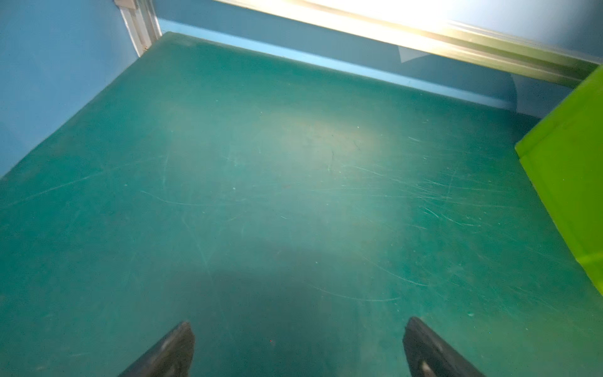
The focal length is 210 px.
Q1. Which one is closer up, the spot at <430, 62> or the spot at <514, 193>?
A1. Checking the spot at <430, 62> against the spot at <514, 193>, the one with less depth is the spot at <514, 193>.

